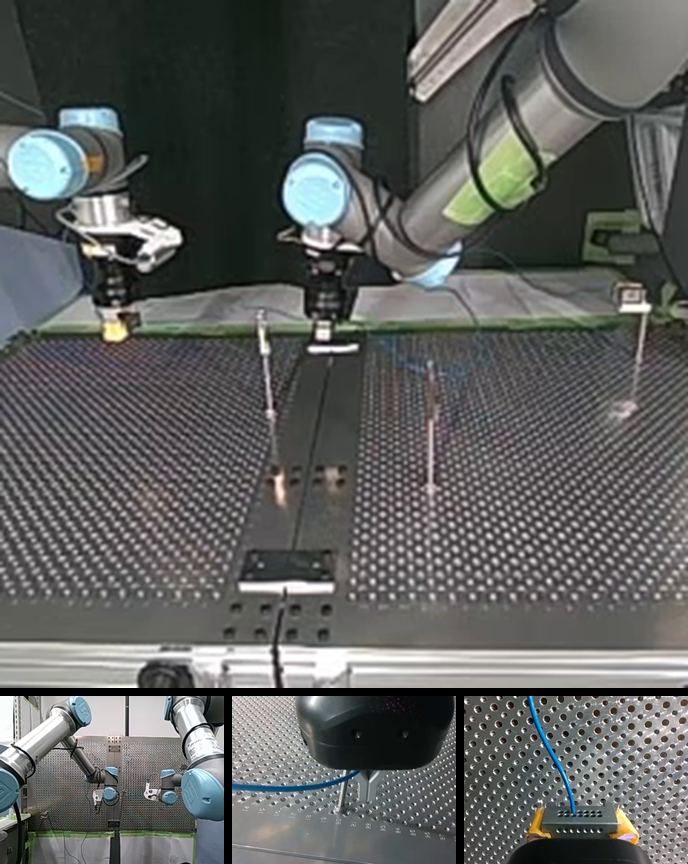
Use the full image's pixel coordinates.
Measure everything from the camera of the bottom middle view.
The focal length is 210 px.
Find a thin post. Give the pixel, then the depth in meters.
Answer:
(342, 790), 0.272 meters

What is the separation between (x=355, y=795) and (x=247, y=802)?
5.87 inches

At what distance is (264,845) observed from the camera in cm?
24.1

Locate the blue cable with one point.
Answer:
(270, 788)

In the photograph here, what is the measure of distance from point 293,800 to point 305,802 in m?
0.016

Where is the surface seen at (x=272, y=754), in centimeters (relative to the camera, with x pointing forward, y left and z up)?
(37.5, 12.3, 4.4)

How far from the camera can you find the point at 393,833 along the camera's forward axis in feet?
0.897

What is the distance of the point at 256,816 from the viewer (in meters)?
0.271

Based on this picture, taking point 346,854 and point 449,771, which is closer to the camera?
point 346,854

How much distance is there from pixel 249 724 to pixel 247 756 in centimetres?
11.3

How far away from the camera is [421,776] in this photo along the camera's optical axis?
37.7 cm

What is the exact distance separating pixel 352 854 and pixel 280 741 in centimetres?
26.3

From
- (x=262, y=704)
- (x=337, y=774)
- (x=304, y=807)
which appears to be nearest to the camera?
(x=304, y=807)

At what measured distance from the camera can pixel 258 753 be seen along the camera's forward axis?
0.374 meters

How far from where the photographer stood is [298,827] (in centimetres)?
26.4

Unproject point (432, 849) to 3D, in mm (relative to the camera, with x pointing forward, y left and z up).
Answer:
(261, -111, -87)

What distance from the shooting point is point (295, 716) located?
500mm

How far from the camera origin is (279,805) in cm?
28.8

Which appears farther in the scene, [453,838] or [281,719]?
[281,719]
